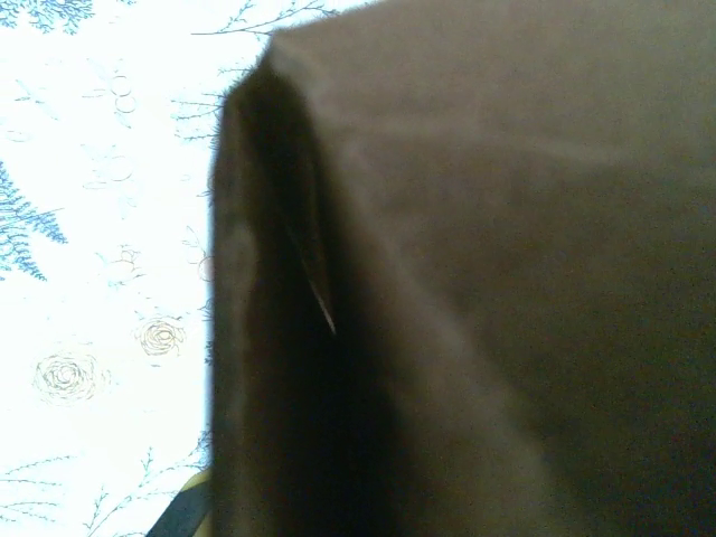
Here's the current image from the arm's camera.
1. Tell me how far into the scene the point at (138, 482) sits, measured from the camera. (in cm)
Seen from the camera, the point at (138, 482) lies at a depth of 21.6 centimeters.
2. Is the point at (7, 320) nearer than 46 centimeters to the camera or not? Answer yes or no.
yes
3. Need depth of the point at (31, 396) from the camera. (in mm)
The estimated depth of the point at (31, 396) from the camera is 199 millimeters.
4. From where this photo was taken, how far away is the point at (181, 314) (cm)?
Seen from the camera, the point at (181, 314) lies at a depth of 21.5 centimeters.
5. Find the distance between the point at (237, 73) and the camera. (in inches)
In camera coordinates, the point at (237, 73) has a depth of 8.3 inches.
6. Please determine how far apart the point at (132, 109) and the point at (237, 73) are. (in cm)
From the point at (132, 109) to the point at (237, 73) it is 5.1 centimeters.
